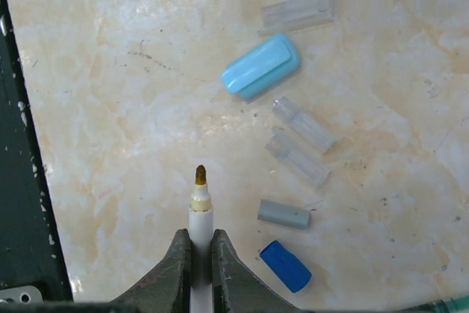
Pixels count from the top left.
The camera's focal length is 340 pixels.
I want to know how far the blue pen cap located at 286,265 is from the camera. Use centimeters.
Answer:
About 20.6 centimeters
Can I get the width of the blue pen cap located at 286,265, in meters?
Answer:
About 0.016 meters
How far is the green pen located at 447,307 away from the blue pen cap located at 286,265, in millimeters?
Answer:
About 94 millimeters
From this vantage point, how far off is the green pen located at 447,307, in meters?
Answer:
About 0.194 meters
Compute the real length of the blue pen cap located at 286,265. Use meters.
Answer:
About 0.032 meters
